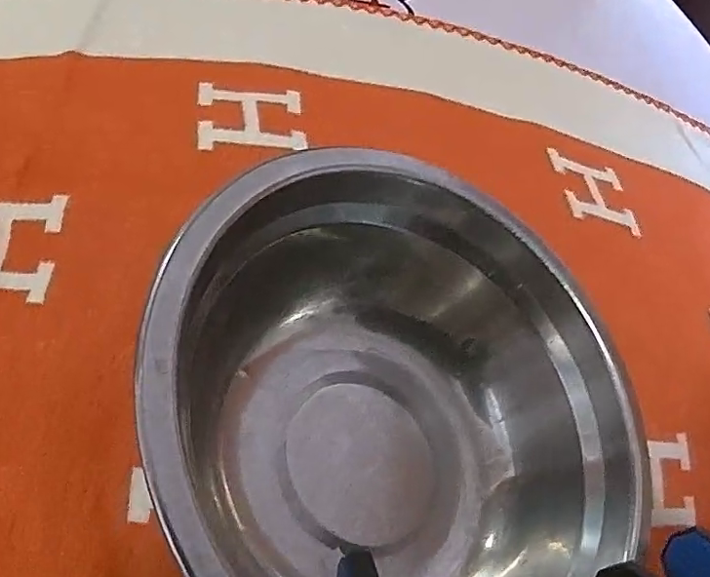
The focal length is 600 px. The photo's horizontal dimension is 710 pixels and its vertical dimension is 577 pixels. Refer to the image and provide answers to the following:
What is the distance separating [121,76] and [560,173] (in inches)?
8.45

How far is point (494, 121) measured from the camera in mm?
300

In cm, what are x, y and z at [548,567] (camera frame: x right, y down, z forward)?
(5.9, 7.7, 15.4)

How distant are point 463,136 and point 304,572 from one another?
0.218 meters

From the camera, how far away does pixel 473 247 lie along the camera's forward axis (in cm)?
18.6

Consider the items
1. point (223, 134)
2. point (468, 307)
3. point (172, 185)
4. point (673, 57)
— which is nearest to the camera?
point (468, 307)

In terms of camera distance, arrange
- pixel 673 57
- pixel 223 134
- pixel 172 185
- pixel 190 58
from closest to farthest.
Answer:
pixel 172 185 → pixel 223 134 → pixel 190 58 → pixel 673 57

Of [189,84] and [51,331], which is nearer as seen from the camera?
[51,331]

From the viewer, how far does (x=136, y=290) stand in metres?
0.193

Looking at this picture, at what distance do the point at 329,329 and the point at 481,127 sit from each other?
16.9 centimetres

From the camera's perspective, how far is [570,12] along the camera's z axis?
426 millimetres

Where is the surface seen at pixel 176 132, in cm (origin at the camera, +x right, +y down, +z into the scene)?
(-7.1, -6.7, 23.7)

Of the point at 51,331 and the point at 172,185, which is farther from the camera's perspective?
the point at 172,185

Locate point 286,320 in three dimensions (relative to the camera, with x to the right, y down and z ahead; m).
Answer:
(-0.019, 0.009, 0.167)

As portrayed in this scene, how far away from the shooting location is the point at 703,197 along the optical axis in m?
0.337

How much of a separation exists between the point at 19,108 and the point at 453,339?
0.204m

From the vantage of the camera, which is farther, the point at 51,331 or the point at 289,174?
the point at 51,331

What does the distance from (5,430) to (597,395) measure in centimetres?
18.3

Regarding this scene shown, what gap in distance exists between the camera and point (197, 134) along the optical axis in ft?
0.786

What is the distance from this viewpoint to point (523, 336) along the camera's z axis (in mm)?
190

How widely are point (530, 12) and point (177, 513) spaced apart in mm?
423

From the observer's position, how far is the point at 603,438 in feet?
0.560

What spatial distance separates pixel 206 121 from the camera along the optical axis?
9.64 inches
